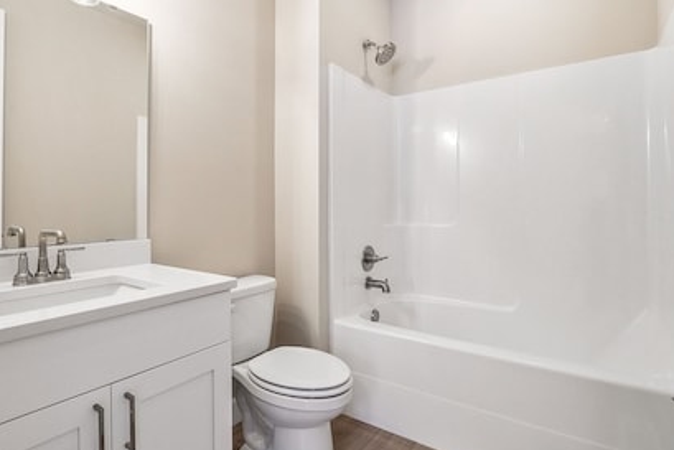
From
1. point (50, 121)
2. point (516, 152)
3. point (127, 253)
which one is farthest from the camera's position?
point (516, 152)

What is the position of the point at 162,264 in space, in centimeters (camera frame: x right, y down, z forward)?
(-74, 16, 158)

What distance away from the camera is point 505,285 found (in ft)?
7.42

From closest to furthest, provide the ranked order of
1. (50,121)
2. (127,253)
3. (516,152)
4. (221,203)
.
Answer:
1. (50,121)
2. (127,253)
3. (221,203)
4. (516,152)

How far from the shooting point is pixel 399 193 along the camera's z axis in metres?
2.59

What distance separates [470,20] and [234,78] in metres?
1.54

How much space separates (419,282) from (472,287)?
1.10ft

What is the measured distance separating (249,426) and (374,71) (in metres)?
2.11

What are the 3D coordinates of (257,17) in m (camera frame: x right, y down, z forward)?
(-0.43, -1.12, 1.95)

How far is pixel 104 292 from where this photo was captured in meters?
1.29

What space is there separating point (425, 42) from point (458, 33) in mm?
215

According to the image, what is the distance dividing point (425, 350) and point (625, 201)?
49.6 inches

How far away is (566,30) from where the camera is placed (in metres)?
2.08

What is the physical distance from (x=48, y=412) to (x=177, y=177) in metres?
1.02

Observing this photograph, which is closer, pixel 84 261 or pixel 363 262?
pixel 84 261

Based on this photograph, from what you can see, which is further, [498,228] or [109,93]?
[498,228]

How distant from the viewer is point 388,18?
2.56 m

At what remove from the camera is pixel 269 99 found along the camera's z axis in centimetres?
205

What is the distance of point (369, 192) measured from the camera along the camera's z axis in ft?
7.58

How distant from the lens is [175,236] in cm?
163

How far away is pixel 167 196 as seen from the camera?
1596mm

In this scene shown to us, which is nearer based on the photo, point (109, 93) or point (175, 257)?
point (109, 93)

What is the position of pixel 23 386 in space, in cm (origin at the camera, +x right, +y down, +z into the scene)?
(-65, 33, 78)
